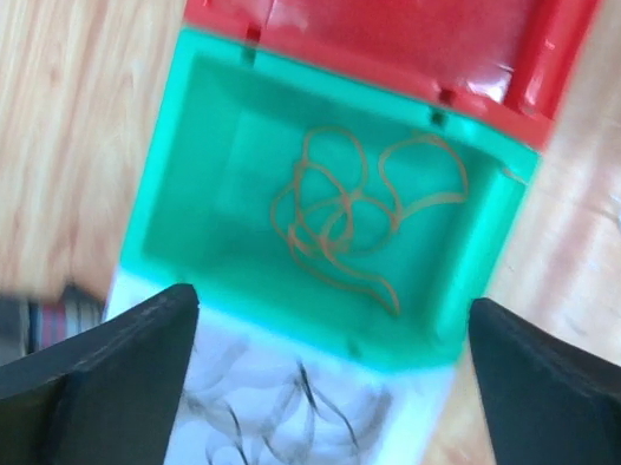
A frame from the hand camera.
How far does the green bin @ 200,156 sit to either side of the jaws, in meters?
left 0.073
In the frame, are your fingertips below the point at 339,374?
no
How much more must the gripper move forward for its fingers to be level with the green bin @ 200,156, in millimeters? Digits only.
126
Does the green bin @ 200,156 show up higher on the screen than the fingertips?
yes
